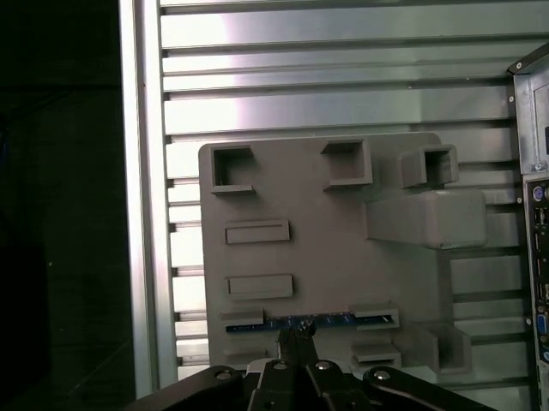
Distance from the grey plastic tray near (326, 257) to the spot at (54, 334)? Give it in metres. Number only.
1.159

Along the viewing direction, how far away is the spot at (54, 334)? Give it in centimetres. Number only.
109.0

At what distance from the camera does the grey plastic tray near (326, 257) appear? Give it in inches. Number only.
11.7

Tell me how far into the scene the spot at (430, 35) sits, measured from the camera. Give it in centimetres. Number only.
31.1

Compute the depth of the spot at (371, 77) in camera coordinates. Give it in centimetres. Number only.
30.9

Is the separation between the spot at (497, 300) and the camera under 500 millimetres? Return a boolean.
true

